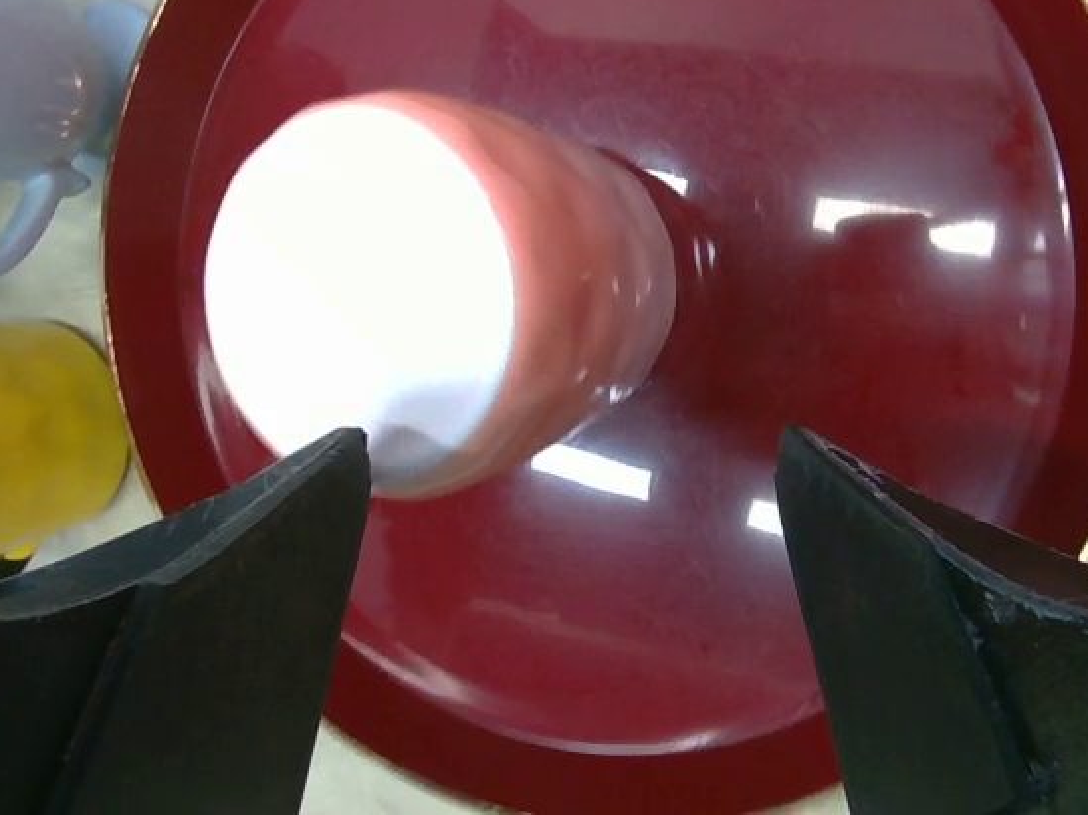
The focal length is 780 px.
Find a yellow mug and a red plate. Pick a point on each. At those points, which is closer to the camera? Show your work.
Yellow mug: at (28, 427), depth ≈ 26.2 cm
Red plate: at (861, 56), depth ≈ 19.5 cm
Depths: 19.5 < 26.2
Closer: red plate
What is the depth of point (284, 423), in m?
0.156
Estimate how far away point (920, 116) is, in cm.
19.2
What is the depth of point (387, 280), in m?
0.144
